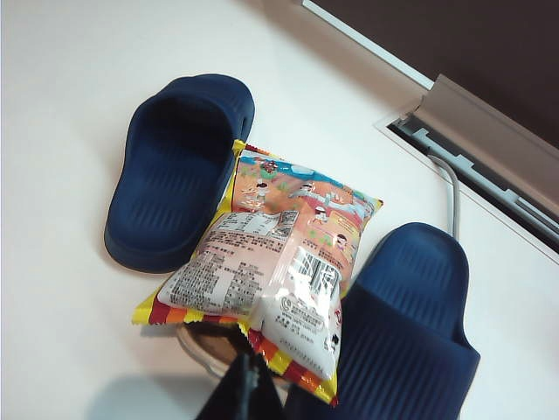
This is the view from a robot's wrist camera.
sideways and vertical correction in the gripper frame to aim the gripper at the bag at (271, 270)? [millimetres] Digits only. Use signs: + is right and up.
-2, -85
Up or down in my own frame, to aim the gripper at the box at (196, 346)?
down
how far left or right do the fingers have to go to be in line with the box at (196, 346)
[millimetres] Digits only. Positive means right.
-53
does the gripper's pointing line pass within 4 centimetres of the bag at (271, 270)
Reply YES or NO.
NO.
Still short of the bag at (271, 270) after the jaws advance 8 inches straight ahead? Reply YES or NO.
NO.
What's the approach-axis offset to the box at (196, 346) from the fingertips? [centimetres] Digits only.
11.8
